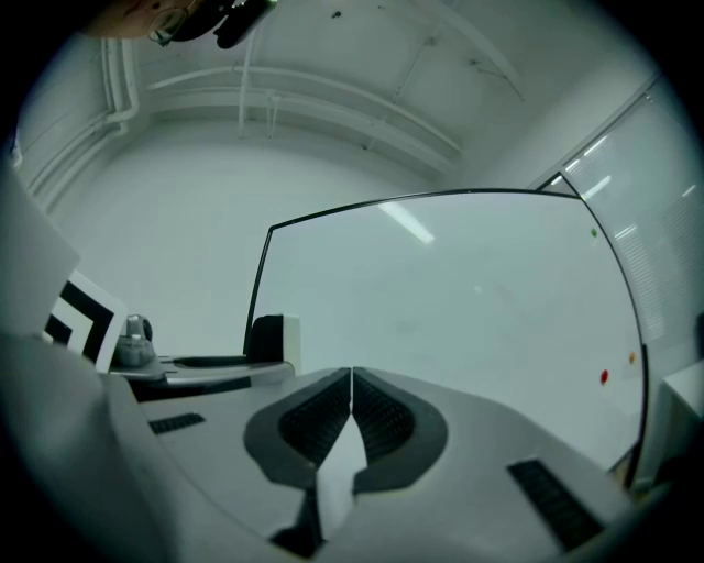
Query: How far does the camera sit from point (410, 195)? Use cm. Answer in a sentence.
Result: Point (410, 195) has a depth from the camera of 42.0 centimetres.
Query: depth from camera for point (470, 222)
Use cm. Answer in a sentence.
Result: The distance from the camera to point (470, 222) is 34.3 centimetres.
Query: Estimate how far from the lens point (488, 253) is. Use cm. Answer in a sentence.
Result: The estimated depth of point (488, 253) from the camera is 30.4 centimetres.
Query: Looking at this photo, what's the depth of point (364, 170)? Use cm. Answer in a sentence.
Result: Point (364, 170) sits 145.6 centimetres from the camera.
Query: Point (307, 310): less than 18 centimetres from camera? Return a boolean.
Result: false
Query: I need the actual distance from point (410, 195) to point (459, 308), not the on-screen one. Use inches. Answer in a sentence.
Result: Measured point to point, point (410, 195) and point (459, 308) are 12.9 inches apart.
